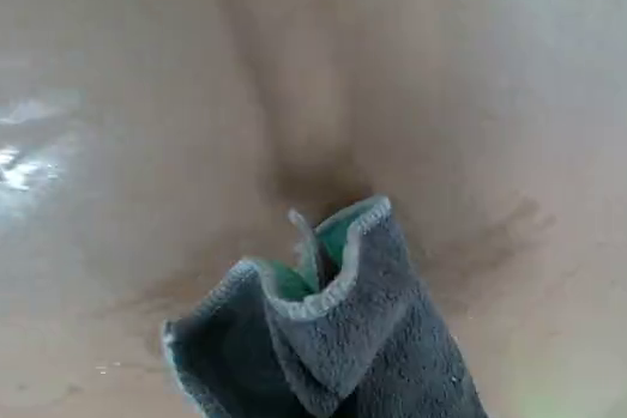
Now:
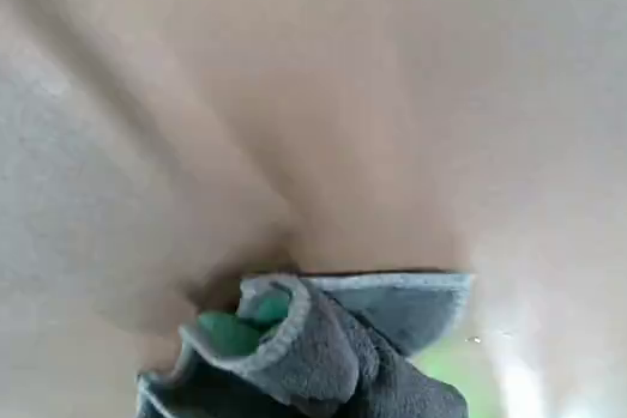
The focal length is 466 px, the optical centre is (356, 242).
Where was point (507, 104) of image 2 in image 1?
out of view
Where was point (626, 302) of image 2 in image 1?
out of view
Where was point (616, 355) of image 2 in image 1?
out of view
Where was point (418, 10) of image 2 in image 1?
out of view
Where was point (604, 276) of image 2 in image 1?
out of view
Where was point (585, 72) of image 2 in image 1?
out of view
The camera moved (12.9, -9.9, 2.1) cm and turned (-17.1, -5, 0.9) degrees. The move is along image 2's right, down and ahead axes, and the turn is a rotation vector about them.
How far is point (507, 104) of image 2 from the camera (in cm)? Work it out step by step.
Match in image 1: out of view, so can't triangulate
Depth: about 10.7 cm
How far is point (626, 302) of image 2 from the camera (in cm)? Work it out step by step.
Match in image 1: out of view, so can't triangulate
Depth: about 20.0 cm
